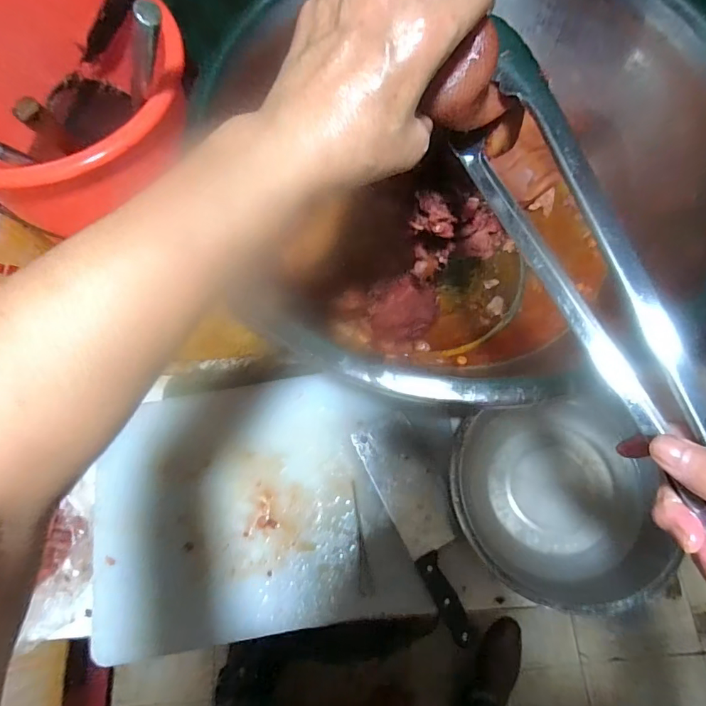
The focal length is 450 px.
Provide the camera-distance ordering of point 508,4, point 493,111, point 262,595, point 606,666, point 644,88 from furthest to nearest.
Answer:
1. point 606,666
2. point 508,4
3. point 644,88
4. point 262,595
5. point 493,111

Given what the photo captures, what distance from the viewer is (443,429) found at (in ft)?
2.05

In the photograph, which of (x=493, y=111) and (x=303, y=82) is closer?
(x=303, y=82)

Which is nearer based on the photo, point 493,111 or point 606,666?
point 493,111

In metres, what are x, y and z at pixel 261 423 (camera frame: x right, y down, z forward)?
(-0.132, 0.104, 0.657)

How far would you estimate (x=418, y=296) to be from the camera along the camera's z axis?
1.922ft

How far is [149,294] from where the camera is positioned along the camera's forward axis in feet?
0.65

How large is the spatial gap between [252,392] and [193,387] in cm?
8.9

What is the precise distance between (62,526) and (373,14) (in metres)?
0.68

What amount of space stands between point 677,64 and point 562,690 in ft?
4.24

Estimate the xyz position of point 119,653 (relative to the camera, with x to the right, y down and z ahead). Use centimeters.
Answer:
(-28.1, 36.3, 53.5)

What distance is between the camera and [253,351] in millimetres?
836

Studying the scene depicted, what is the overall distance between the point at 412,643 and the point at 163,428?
92.6 centimetres

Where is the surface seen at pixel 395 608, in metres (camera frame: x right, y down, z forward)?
(0.054, 0.322, 0.545)

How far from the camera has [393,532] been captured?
56.7cm

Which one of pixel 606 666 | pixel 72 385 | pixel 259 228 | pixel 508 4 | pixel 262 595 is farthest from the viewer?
pixel 606 666

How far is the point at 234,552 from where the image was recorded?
22.53 inches

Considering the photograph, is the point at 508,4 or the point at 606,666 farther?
the point at 606,666

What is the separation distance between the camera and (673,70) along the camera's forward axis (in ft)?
1.91

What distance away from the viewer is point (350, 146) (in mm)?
222

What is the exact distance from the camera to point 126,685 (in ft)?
3.61

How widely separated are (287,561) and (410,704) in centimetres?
83.7

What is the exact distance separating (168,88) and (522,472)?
67.6 centimetres
